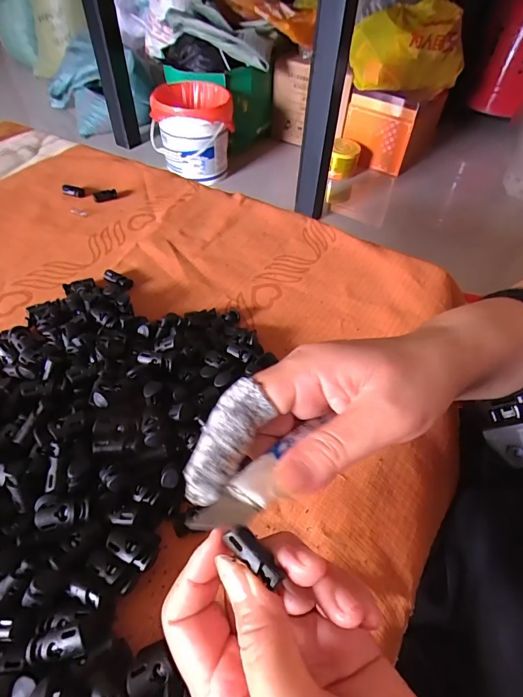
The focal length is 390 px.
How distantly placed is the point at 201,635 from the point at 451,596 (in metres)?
0.21

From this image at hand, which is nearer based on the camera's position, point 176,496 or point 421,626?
point 176,496

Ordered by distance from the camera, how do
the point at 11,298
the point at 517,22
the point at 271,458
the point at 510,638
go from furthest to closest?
the point at 517,22, the point at 11,298, the point at 510,638, the point at 271,458

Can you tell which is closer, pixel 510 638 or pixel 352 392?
pixel 352 392

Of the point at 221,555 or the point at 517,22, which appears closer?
the point at 221,555

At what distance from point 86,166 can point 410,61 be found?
1311 mm

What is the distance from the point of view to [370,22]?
128.8 cm

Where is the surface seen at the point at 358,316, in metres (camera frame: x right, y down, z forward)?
(0.088, -0.029, 0.358)

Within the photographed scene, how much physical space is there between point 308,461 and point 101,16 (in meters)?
1.61

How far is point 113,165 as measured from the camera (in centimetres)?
50.4

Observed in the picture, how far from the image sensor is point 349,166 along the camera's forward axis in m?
1.53

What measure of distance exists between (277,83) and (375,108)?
0.39m

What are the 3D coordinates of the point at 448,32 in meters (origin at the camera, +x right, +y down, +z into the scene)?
(0.648, -1.097, 1.365)

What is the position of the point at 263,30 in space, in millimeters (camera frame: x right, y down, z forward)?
(7, -1081, 1338)

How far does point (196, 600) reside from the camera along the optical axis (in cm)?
15.7

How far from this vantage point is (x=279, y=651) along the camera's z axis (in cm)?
13.2

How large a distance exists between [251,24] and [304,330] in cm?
148.6

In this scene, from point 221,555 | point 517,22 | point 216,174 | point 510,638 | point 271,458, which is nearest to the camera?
point 221,555

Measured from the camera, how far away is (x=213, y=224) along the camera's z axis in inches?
17.14

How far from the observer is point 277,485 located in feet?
0.51

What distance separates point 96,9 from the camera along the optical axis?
1223 millimetres

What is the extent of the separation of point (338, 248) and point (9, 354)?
31.8cm

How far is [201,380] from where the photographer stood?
27.5 centimetres
